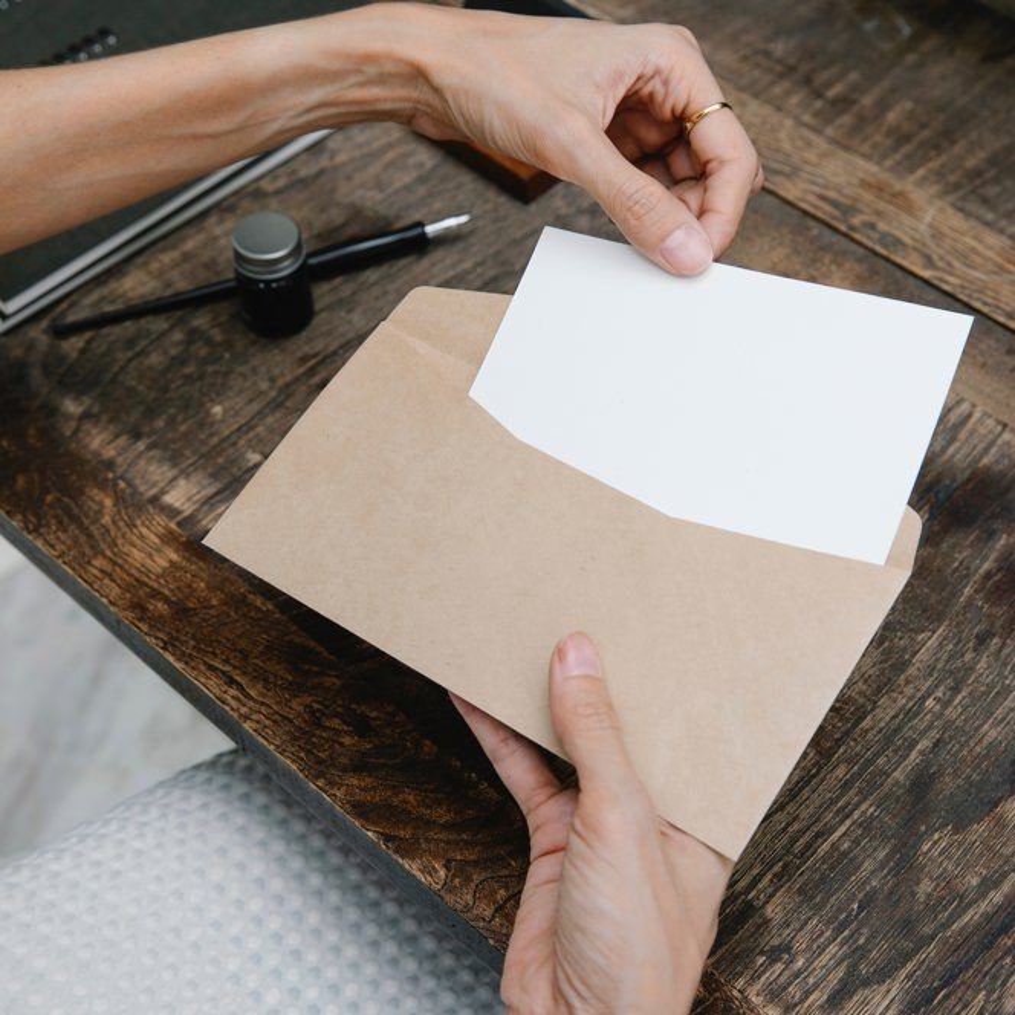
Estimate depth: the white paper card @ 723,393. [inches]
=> about 19.9in
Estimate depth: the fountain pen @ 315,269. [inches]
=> about 23.9in
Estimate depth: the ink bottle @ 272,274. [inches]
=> about 22.4in
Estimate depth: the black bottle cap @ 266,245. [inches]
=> about 22.4in
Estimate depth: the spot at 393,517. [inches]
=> about 19.7in
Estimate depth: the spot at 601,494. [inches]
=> about 19.5in
